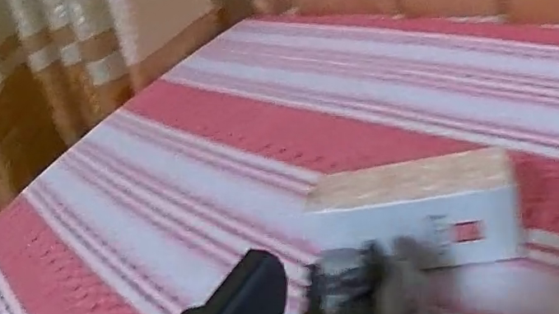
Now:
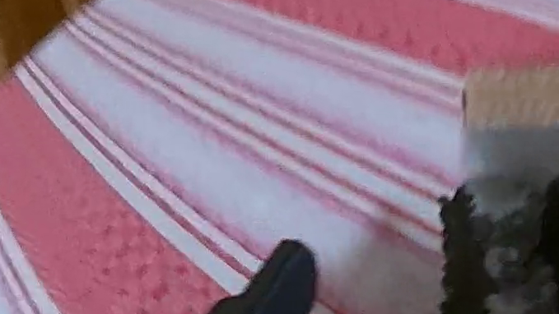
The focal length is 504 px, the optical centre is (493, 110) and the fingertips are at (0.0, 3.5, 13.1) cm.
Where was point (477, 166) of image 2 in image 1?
[332, 242]
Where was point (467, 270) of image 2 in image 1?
[313, 310]
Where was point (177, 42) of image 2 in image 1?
[146, 166]
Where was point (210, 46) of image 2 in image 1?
[170, 168]
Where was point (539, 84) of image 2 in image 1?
[371, 178]
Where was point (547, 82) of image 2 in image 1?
[376, 176]
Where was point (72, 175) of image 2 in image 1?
[70, 267]
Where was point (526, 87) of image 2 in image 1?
[360, 181]
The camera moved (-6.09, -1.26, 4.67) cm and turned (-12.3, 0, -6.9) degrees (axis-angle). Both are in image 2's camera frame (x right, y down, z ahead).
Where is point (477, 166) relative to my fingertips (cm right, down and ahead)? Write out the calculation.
Same point in image 1: (332, 242)
Lens distortion: too large to triangulate
Estimated depth ≈ 13.7 cm
Right of the camera = (x − centre x) × depth ÷ focal length = (477 − 493) × 13.7 ÷ 504 = -0.4 cm
Down from the camera = (y − centre y) × depth ÷ focal length = (166 − 110) × 13.7 ÷ 504 = 1.5 cm
From the fingertips = (right, down, depth) − fingertips = (-0.4, 1.5, 13.7) − (0.0, 3.5, 13.1) = (-0.4, -2.0, 0.6) cm
Would closing now pinch that exact spot? maybe
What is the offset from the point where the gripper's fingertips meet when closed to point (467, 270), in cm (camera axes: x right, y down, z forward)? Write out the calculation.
Same point in image 1: (313, 310)
Lens distortion: too large to triangulate
Estimated depth ≈ 11.5 cm
Right of the camera = (x − centre x) × depth ÷ focal length = (467 − 493) × 11.5 ÷ 504 = -0.6 cm
Down from the camera = (y − centre y) × depth ÷ focal length = (270 − 110) × 11.5 ÷ 504 = 3.7 cm
From the fingertips = (right, down, depth) − fingertips = (-0.6, 3.7, 11.5) − (0.0, 3.5, 13.1) = (-0.6, 0.2, -1.6) cm
Would closing now pinch that exact spot? yes
